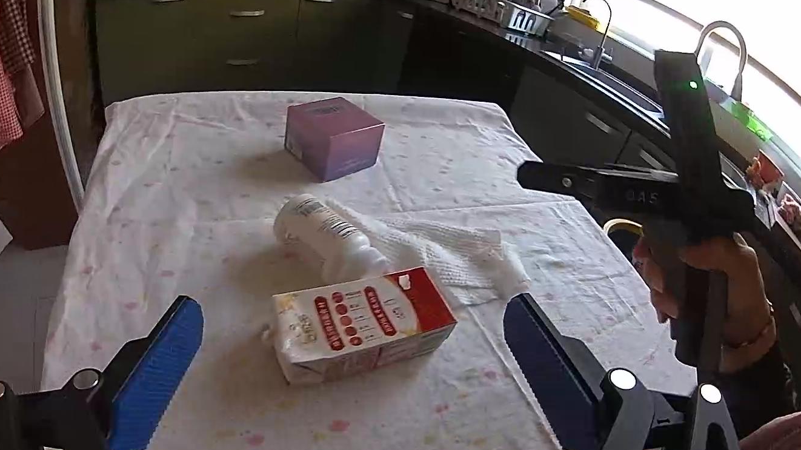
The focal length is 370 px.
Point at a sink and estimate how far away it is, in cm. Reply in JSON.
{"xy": [613, 72], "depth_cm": 114.8}
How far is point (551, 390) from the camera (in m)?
0.07
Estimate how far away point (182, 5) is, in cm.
122.6
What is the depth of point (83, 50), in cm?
102.4
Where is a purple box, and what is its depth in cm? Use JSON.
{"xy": [334, 139], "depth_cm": 36.3}
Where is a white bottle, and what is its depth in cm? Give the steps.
Location: (325, 236)
Opposite edges: (310, 264), (349, 222)
Apparent span = √((349 - 310)² + (264 - 222)²) = 57 px
True span ≈ 4.2 cm
Distance = focal length × true span / apparent span = 370 × 4.2 / 57 = 27.3 cm
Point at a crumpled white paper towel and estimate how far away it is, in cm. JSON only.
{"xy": [449, 260], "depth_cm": 30.6}
